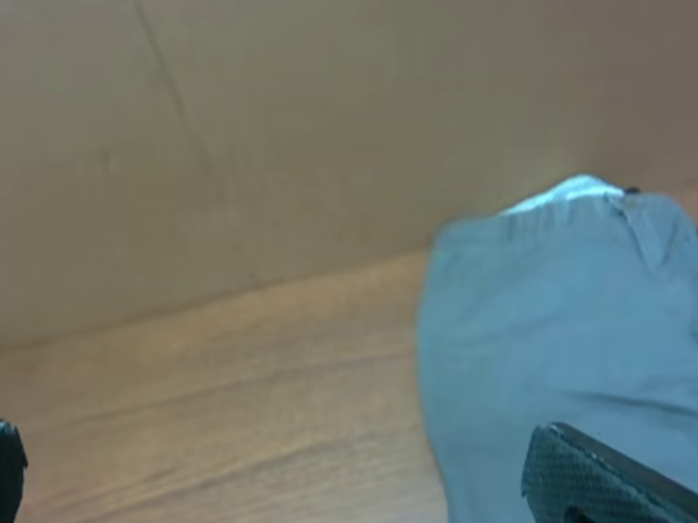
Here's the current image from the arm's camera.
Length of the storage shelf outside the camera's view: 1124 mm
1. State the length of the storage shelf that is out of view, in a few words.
1124 mm
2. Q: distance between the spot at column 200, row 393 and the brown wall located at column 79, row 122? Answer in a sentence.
The straight-line distance between the spot at column 200, row 393 and the brown wall located at column 79, row 122 is 322 mm.
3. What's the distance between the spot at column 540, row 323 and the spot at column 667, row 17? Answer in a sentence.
Measured in 3D, the distance from the spot at column 540, row 323 to the spot at column 667, row 17 is 337 mm.
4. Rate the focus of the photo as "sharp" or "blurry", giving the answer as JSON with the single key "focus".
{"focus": "blurry"}
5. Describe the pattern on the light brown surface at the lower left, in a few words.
streaky wood grain
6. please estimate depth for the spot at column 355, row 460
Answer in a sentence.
The spot at column 355, row 460 sits 483 mm from the camera.
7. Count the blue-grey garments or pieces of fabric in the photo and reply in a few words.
just one
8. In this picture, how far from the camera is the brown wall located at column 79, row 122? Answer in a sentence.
The brown wall located at column 79, row 122 lies at roughly 539 mm from the camera.
